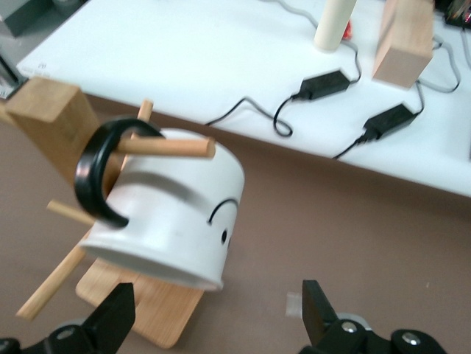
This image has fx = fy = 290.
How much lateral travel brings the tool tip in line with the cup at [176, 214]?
I'd say 23 mm to the left.

